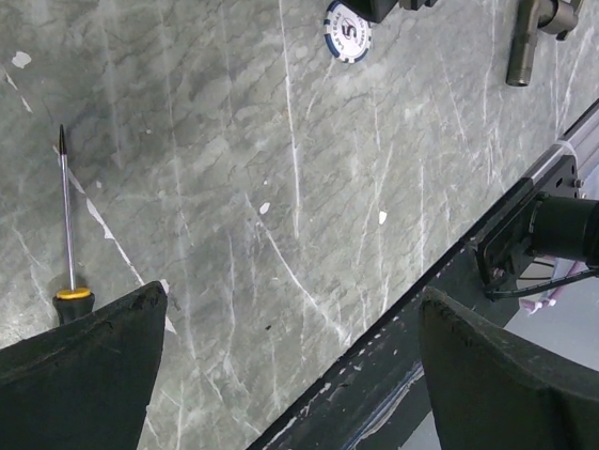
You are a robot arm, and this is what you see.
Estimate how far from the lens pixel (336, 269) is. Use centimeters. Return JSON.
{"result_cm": 32.9}
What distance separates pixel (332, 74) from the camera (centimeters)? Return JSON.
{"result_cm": 30.4}
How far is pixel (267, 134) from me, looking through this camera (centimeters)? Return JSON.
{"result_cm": 28.0}
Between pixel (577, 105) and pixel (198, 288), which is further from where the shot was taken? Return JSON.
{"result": "pixel (577, 105)"}
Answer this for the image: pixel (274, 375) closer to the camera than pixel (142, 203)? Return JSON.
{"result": false}
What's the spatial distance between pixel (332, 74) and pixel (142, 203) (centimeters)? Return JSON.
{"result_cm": 14.9}
